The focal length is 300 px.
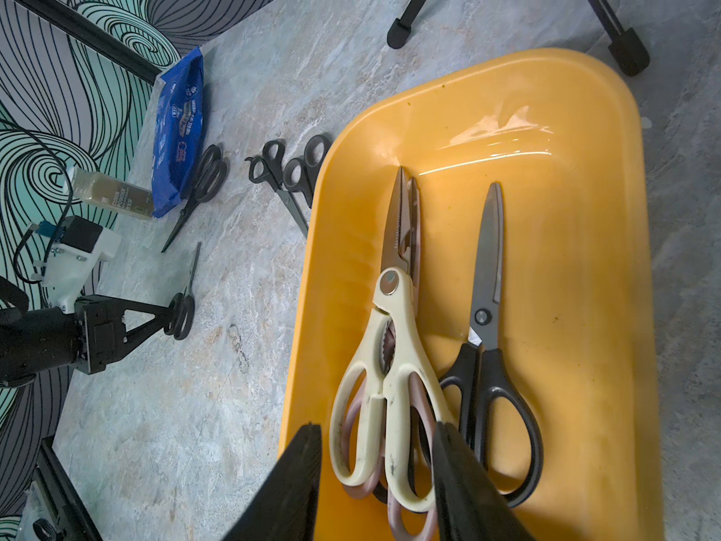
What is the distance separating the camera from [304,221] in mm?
296

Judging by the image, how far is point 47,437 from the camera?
0.59m

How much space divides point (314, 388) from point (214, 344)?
0.689 feet

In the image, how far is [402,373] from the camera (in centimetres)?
16.8

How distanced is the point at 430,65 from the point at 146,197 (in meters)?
0.47

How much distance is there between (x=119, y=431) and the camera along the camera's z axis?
1.435 feet

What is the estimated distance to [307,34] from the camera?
34.8 centimetres

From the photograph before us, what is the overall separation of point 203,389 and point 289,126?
11.30 inches

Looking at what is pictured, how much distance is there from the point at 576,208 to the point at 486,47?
0.13 metres

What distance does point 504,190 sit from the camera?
185mm

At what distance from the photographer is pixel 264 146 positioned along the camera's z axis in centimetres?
34.7

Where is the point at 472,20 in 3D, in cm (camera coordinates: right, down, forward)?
(8.6, -17.8, 22.7)

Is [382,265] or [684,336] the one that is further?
[382,265]

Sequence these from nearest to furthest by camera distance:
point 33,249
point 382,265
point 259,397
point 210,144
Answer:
1. point 382,265
2. point 259,397
3. point 210,144
4. point 33,249

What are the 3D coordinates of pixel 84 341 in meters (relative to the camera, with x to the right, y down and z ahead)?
(-0.293, 0.070, 0.334)

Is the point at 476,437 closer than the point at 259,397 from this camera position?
Yes

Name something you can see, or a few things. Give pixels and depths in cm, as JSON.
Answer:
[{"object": "cream-handled scissors", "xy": [394, 338], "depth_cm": 18.7}]

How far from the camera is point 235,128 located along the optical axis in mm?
405
